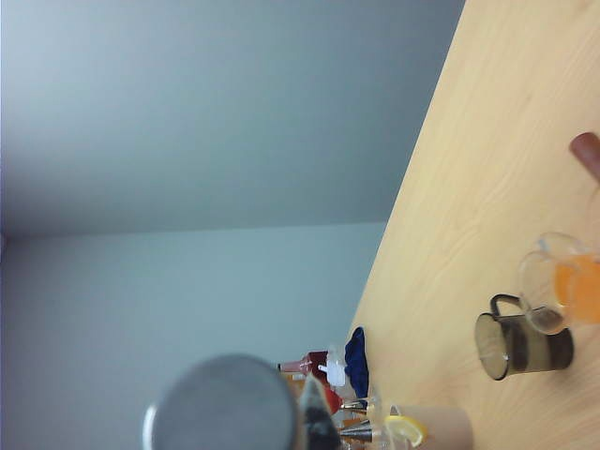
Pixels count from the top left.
Query: Camera-wise, pixel (448, 350) or pixel (190, 47), which is closer? Answer in JSON.
Result: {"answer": "pixel (448, 350)"}
Query: Work out whether pixel (8, 25) or pixel (332, 314) is the more distant one. Answer in JSON.
Result: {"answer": "pixel (332, 314)"}
Query: Is the distance from the camera to pixel (59, 51) smaller than the distance from the camera to pixel (527, 322)? Answer in JSON.
Result: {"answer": false}
Query: Can you tell how far pixel (44, 172) is from the camera (m)? No need to be exact. Answer in JSON.
Result: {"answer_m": 2.3}
